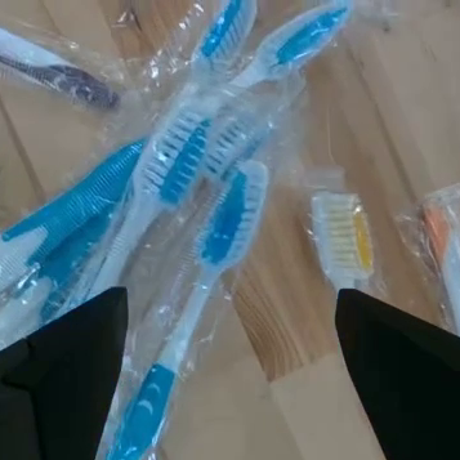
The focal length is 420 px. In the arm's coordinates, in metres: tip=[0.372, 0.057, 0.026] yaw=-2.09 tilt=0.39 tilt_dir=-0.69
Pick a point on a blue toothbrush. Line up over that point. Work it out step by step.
Blue toothbrush: pixel (8, 258)
Spot straight below the gripper: (216, 288)
Error right in the image ~ -0.064 m
Error up in the image ~ 0.012 m
Image right, in the arm's axes = (cos(yaw), sin(yaw)) = (cos(-2.09), sin(-2.09)) = (-0.496, -0.868)
Image up, in the arm's axes = (-sin(yaw), cos(yaw)) = (0.868, -0.496)
Move = error right * image right + error up * image up = -0.064 * (-0.496, -0.868) + 0.012 * (0.868, -0.496) = (0.042, 0.050) m
New position = tip + move = (0.372, 0.057) + (0.042, 0.050) = (0.414, 0.107) m
Length of the move = sqrt(0.042**2 + 0.050**2) = 0.065 m
Already lined up (within 0.02 m)? 0.065 >= 0.02, so no
